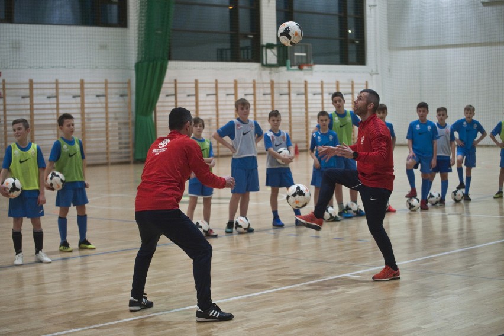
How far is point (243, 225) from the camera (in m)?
8.531
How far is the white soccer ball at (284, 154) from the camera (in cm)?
878.9
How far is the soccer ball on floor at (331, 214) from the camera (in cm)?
925.0
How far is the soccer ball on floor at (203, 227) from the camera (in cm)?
824.2
